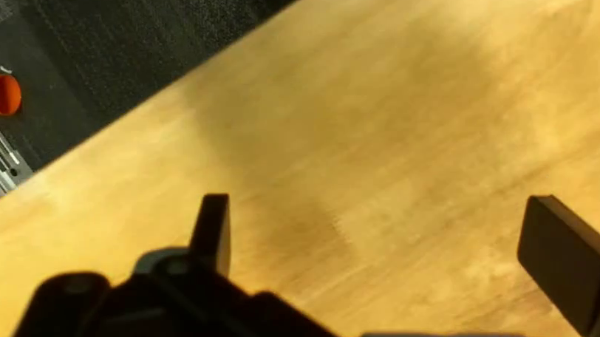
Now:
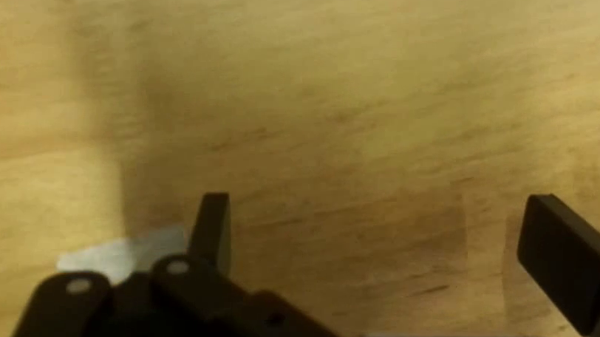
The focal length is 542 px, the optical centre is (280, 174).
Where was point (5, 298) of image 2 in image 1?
out of view
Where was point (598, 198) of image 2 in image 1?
out of view
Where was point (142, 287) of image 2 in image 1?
on the gripper
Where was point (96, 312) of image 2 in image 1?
on the gripper
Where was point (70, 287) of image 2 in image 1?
on the gripper
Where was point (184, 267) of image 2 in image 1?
on the gripper
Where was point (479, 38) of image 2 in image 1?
out of view
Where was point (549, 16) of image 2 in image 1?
out of view
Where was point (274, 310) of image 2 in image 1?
on the gripper
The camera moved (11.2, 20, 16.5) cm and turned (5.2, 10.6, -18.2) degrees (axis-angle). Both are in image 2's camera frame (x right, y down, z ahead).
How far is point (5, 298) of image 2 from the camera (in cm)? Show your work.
Same point in image 1: out of view, so can't triangulate
Estimated depth ≈ 17.1 cm
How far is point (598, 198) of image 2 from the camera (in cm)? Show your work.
Same point in image 1: out of view, so can't triangulate
Estimated depth ≈ 17.2 cm
